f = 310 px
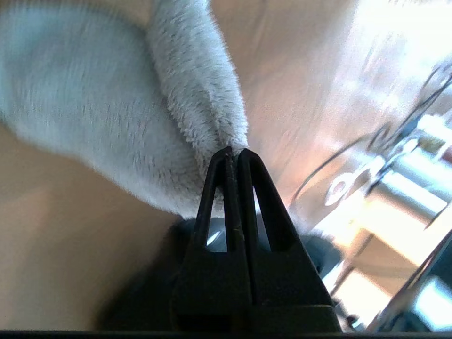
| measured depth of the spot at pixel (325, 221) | 124.9 cm |
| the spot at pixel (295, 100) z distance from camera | 61.4 cm |
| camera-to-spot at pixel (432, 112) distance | 149.0 cm |
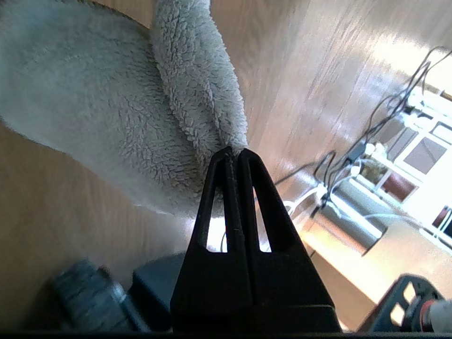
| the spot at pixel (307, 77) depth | 61.9 cm |
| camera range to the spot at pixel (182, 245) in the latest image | 63.4 cm |
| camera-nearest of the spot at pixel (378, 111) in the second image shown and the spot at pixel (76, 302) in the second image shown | the spot at pixel (76, 302) in the second image shown |
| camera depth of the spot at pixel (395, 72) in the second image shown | 106.2 cm |
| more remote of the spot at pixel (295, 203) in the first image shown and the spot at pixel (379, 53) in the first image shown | the spot at pixel (295, 203) in the first image shown |
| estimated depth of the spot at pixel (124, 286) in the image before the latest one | 53.1 cm |
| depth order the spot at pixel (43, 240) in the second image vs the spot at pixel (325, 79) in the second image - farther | the spot at pixel (325, 79) in the second image |
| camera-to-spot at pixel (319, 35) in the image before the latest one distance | 55.1 cm |
